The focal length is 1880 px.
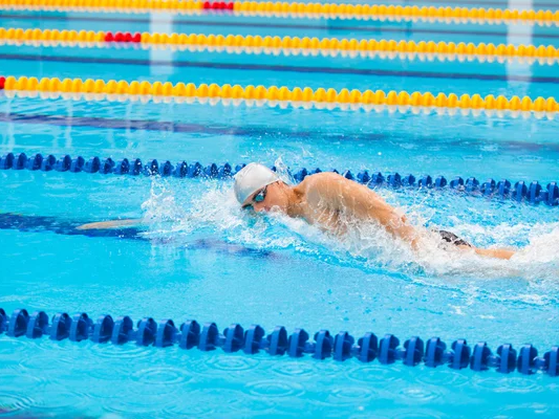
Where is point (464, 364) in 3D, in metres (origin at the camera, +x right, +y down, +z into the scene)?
(0.62, 0.52, 6.34)

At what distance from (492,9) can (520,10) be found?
1.56 ft

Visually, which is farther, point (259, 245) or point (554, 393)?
point (259, 245)

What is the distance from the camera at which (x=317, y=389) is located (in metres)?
6.11

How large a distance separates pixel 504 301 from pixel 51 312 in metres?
1.78

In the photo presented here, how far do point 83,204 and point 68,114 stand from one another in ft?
12.8

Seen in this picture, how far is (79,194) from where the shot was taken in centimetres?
1030

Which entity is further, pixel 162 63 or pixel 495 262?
pixel 162 63

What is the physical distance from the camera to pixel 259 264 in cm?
841

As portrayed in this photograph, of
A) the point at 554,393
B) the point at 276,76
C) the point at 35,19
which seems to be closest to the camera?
the point at 554,393

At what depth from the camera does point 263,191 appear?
27.3ft

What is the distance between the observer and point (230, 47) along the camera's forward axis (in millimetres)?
18609

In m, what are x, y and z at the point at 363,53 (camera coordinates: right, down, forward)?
(0.82, -1.52, 18.33)

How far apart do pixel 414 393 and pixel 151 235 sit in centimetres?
327

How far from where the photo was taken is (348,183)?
26.5 feet

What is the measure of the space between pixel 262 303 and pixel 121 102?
720 cm

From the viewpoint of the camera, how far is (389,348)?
6.41 metres

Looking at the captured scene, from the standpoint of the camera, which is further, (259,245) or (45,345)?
(259,245)

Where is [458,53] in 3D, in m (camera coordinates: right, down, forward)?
(1.75, -1.52, 18.38)

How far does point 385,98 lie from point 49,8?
27.7ft

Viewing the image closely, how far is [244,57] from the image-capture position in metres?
18.0

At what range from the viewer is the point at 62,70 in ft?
53.8

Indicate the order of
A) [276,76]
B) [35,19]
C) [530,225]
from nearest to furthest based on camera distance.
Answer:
1. [530,225]
2. [276,76]
3. [35,19]
